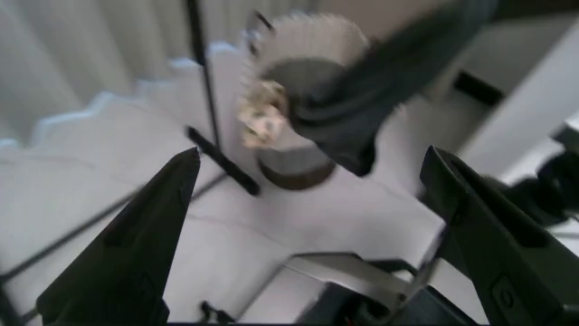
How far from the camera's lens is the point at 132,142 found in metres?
1.13

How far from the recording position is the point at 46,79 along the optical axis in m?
1.03

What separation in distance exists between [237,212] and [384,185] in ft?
1.80

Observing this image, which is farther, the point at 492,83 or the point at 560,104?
the point at 492,83

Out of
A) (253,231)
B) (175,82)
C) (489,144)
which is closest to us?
(489,144)

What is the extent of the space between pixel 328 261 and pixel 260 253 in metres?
0.32

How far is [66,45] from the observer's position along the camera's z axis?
1014mm

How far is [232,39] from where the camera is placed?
5.013 feet

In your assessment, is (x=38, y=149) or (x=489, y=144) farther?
(x=38, y=149)

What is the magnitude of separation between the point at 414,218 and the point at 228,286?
0.67 metres

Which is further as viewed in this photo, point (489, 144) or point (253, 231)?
point (253, 231)

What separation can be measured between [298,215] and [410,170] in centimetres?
49.6

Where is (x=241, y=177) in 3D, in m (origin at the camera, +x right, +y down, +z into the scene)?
(-0.164, 0.042, 1.043)

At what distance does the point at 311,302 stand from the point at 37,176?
1028mm

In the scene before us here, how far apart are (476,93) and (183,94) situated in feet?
4.67

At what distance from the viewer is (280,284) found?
63.1 centimetres

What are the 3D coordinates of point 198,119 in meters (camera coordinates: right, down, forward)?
(-0.375, -0.191, 1.241)

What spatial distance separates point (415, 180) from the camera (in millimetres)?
1132

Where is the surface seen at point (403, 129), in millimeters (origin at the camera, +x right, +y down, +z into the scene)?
(515, -156, 1300)

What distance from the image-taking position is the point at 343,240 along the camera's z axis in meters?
0.97

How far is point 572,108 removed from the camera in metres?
0.64

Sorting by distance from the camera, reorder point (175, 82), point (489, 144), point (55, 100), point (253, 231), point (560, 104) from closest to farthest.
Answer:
point (560, 104), point (489, 144), point (253, 231), point (55, 100), point (175, 82)

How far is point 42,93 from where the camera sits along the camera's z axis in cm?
106.4
